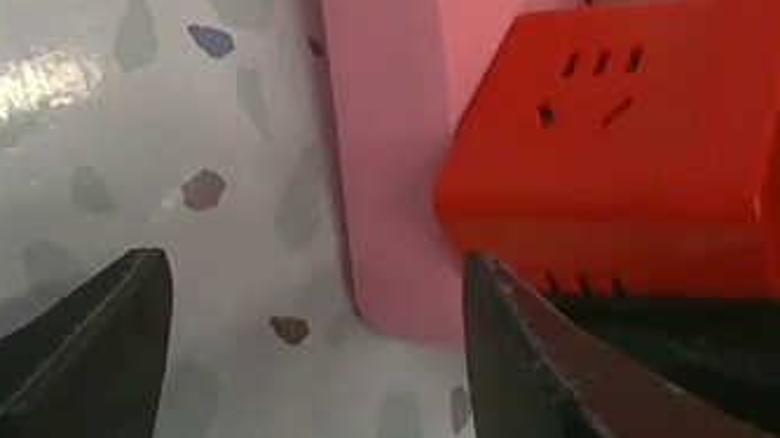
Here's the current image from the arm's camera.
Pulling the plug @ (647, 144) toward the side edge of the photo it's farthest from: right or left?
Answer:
left
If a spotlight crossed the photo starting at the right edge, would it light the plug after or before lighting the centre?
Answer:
before
